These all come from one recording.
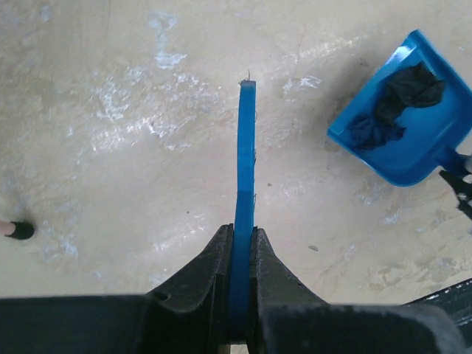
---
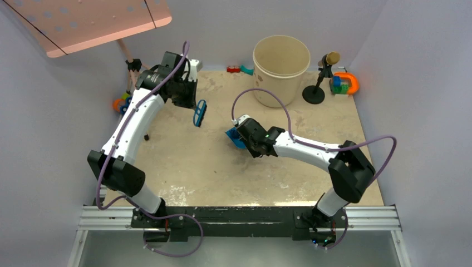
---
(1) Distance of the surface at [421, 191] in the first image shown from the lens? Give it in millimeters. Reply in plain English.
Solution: From the look of it, the surface at [421, 191] in the first image shown is 403 millimetres from the camera.
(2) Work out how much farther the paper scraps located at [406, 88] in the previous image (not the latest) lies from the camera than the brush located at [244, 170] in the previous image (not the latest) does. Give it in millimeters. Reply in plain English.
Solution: Taking the brush located at [244, 170] in the previous image (not the latest) as the reference, the paper scraps located at [406, 88] in the previous image (not the latest) is farther away by 134 millimetres.
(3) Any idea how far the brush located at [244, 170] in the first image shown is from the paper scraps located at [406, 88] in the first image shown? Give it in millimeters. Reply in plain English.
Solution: The distance of the brush located at [244, 170] in the first image shown from the paper scraps located at [406, 88] in the first image shown is about 224 millimetres.
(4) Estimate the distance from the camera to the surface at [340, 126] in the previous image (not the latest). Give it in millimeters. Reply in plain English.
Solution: The depth at the surface at [340, 126] in the previous image (not the latest) is 314 millimetres.
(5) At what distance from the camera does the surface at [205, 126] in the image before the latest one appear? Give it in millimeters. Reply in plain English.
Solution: The camera sees the surface at [205, 126] in the image before the latest one at a depth of 369 millimetres.
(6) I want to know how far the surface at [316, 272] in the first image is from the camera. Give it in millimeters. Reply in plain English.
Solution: The estimated depth of the surface at [316, 272] in the first image from the camera is 422 millimetres.
